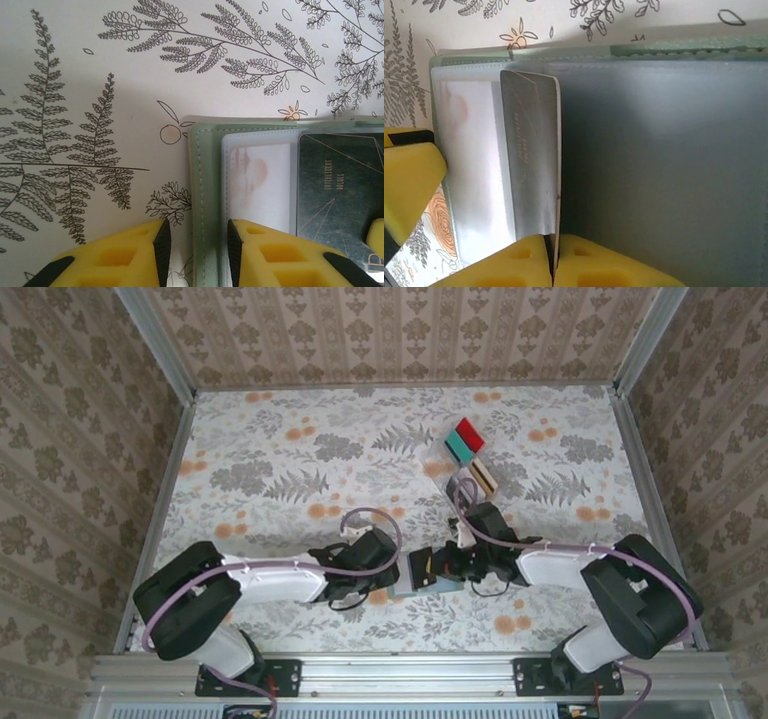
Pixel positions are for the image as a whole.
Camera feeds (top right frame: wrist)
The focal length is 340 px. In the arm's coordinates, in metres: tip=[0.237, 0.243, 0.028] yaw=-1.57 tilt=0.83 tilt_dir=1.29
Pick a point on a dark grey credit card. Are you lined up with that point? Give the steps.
Dark grey credit card: at (532, 151)
Where the gripper would land if it went straight down: (576, 238)
Gap right in the picture ≈ -0.010 m
Gap up in the picture ≈ 0.027 m
Picture right, in the arm's axes = (cos(yaw), sin(yaw)) = (cos(-1.57), sin(-1.57)) = (0.001, -1.000)
Picture up, in the arm's axes = (-sin(yaw), cos(yaw)) = (1.000, 0.001)
Move = gap right × picture right + gap up × picture up = -0.010 × (0.001, -1.000) + 0.027 × (1.000, 0.001) = (0.027, 0.010) m
New position = tip + move = (0.237, 0.243) + (0.027, 0.010) = (0.264, 0.253) m
Length of the move = √(0.027² + 0.010²) = 0.029 m
Lined up (within 0.02 m)? 0.029 ≥ 0.02, so no
